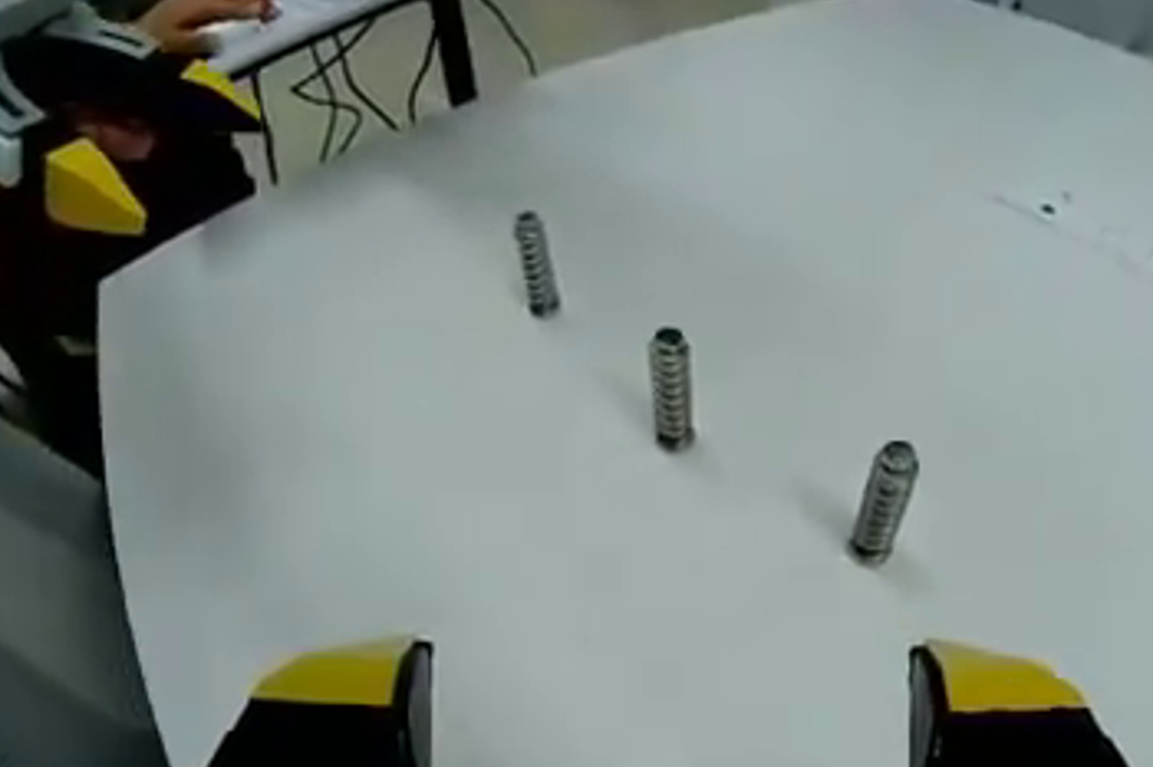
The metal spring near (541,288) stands 6 centimetres high.
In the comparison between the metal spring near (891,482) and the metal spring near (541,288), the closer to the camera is the metal spring near (891,482).
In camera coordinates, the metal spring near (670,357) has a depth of 26 centimetres.
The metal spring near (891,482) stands 6 centimetres high.
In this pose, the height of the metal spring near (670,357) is 6 centimetres.
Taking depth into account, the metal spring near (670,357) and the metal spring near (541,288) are 12 centimetres apart.
